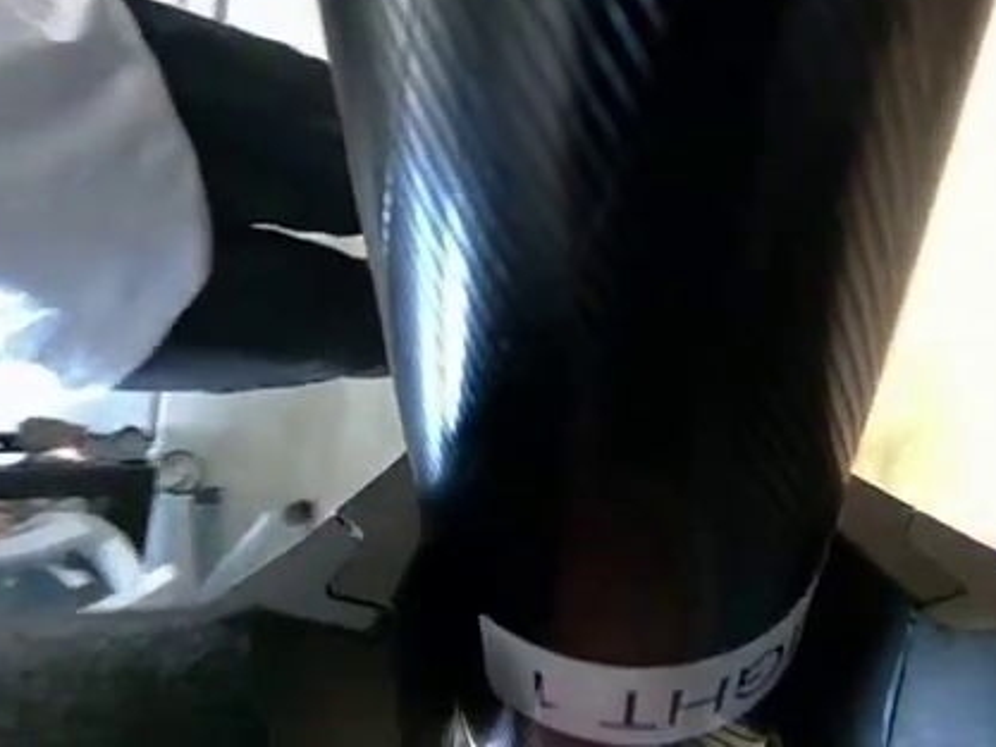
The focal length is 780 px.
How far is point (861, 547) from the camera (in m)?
0.067
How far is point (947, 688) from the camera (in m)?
0.055
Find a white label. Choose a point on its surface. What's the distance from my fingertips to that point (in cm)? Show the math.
Where the fingertips would meet: pixel (604, 449), depth ≈ 10.9 cm
White label: pixel (607, 702), depth ≈ 6.8 cm
Forward = object depth − fingertip depth = 6.8 − 10.9 = -4.1 cm
Right of the fingertips ≈ -0.4 cm
Down from the fingertips ≈ 1.5 cm
Straight-line distance = √(forward² + right² + down²) = √((-4.1)² + (-0.4)² + 1.5²) = 4.4 cm
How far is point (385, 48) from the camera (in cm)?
5.0
